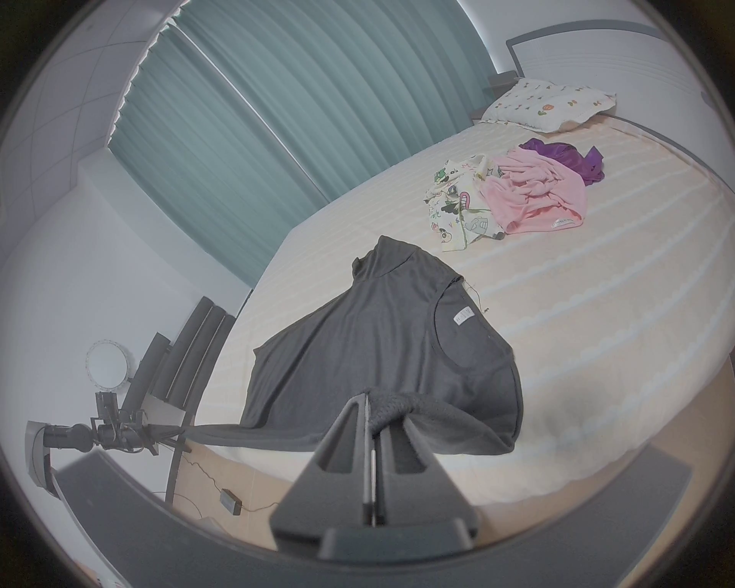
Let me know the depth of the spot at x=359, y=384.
12.0 inches

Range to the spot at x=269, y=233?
75.0 inches

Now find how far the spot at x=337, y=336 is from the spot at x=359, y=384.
5.1 inches

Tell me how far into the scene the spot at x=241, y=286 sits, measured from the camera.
91.9 inches

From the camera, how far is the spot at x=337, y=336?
16.1 inches

